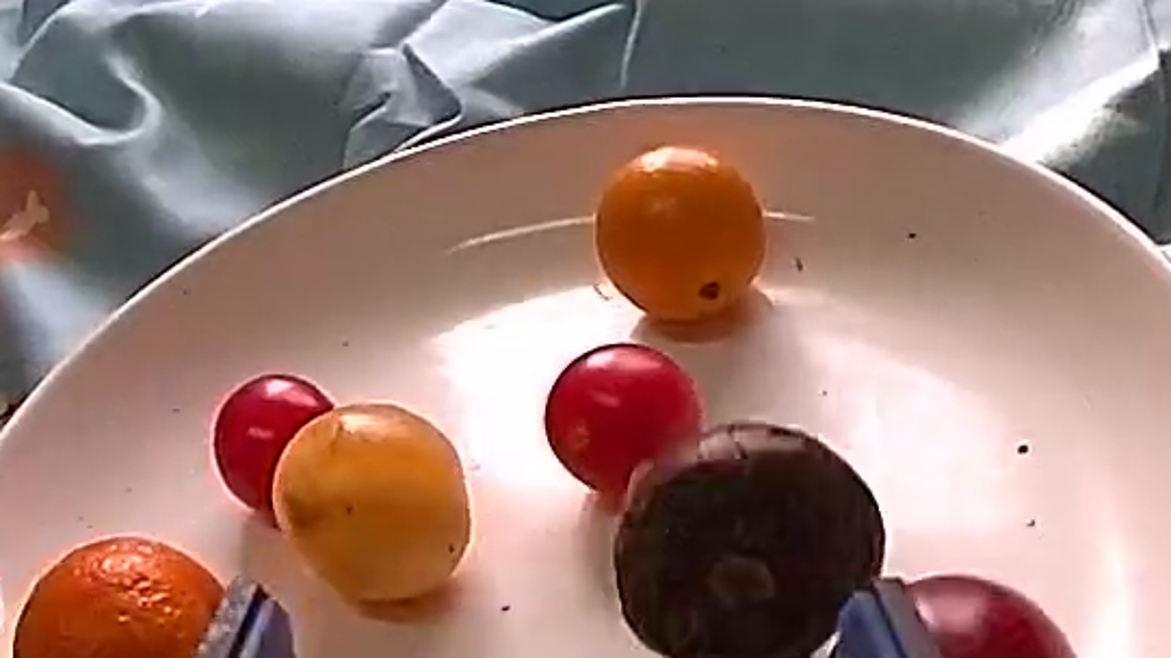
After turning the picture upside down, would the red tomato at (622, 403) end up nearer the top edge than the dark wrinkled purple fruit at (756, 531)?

no

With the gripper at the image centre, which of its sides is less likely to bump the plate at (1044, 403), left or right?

left

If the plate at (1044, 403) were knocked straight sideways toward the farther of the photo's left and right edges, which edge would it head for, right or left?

left

